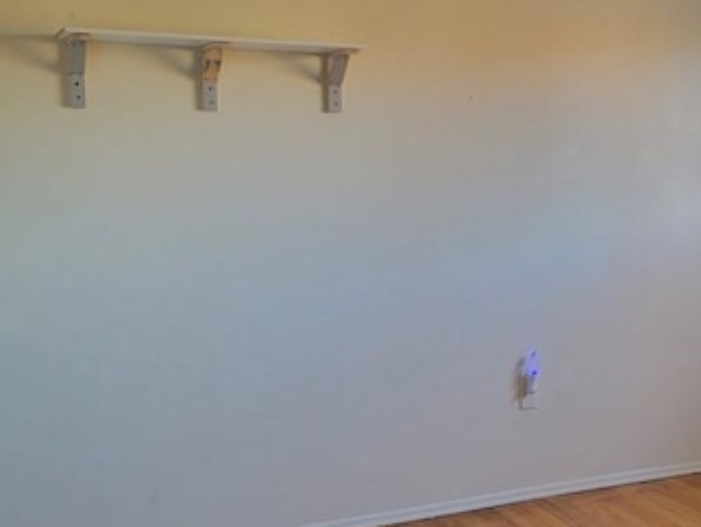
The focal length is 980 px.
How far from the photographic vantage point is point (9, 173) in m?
3.03

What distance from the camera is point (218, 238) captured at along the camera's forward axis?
3254mm

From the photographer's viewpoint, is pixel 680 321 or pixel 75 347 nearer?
pixel 75 347

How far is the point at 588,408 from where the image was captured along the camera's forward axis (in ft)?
12.6

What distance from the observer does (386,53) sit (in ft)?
11.2

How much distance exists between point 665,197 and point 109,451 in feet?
7.56

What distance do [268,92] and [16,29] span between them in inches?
30.1

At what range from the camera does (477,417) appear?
3661 mm

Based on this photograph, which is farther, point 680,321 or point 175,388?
point 680,321

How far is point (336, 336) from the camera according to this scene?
343cm

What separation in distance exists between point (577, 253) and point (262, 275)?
1.25 metres

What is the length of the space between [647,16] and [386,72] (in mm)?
1125

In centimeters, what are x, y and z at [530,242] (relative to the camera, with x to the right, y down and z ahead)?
(68, -8, 366)

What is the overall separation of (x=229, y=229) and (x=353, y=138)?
530 mm

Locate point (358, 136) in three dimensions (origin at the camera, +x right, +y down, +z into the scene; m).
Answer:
(0.03, -0.44, 3.39)

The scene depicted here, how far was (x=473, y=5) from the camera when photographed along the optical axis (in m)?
3.50

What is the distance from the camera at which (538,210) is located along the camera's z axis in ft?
12.0

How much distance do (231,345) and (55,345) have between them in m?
0.55

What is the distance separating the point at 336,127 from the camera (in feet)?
11.0

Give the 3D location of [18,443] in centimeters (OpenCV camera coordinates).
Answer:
(-101, 55, 310)

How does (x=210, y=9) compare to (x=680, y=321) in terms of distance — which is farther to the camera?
(x=680, y=321)
